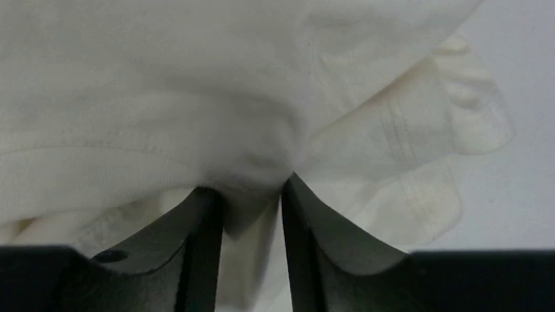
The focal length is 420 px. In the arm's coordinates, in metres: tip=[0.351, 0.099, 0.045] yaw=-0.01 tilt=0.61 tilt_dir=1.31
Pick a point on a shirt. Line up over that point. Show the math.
Shirt: at (176, 20)
Spot straight below the gripper: (252, 170)
Error right in the picture ≈ -0.025 m
Error up in the picture ≈ 0.054 m
Picture right, in the arm's axes = (cos(yaw), sin(yaw)) = (cos(-0.01), sin(-0.01)) = (1.000, -0.010)
Picture up, in the arm's axes = (-sin(yaw), cos(yaw)) = (0.010, 1.000)
Move = error right * picture right + error up * picture up = -0.025 * (1.000, -0.010) + 0.054 * (0.010, 1.000) = (-0.024, 0.054) m
New position = tip + move = (0.351, 0.099) + (-0.024, 0.054) = (0.327, 0.153) m
Distance to move = sqrt((-0.024)^2 + 0.054^2) = 0.059 m
Lined up already (within 0.02 m)? 0.059 >= 0.02, so no
